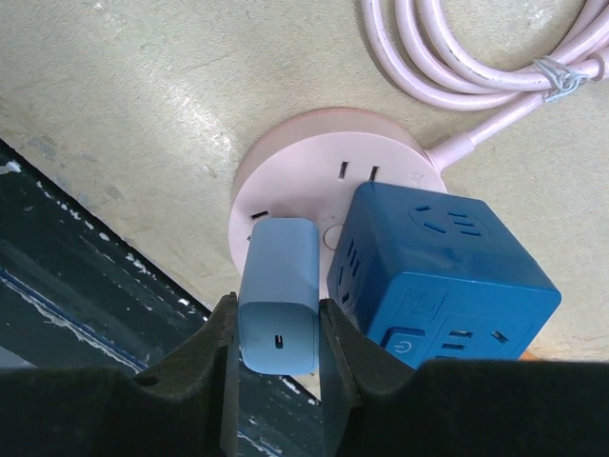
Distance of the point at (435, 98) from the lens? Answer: 178 mm.
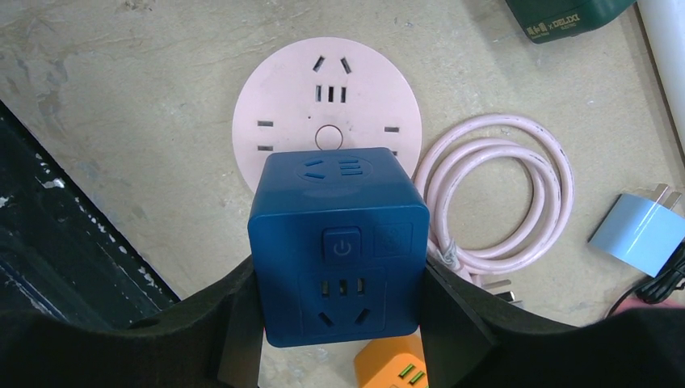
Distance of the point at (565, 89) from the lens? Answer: 219 mm.
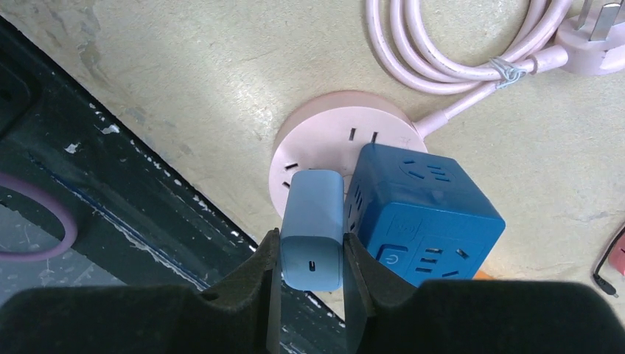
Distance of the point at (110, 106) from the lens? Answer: 199 mm.
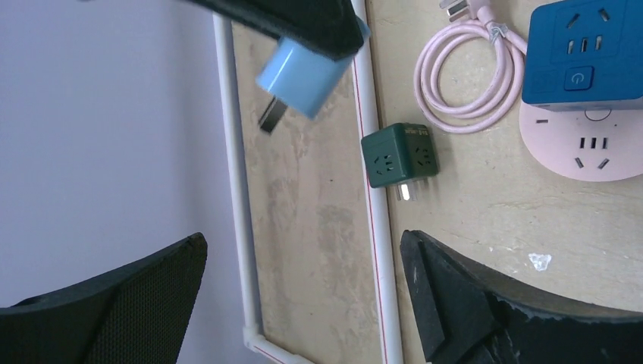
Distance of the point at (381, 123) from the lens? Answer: 404 mm.
